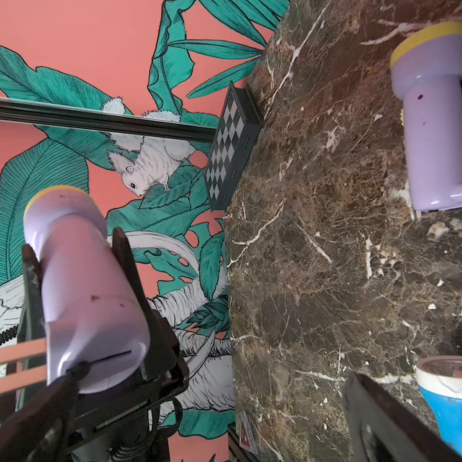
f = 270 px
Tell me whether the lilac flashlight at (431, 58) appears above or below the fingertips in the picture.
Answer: The lilac flashlight at (431, 58) appears above the fingertips in the picture.
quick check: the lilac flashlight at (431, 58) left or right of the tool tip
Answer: From what I can see, right.
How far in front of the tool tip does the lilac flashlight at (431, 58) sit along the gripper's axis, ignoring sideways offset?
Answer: 6.4 inches along the approach axis.
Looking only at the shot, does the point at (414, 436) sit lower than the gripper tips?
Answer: Yes.
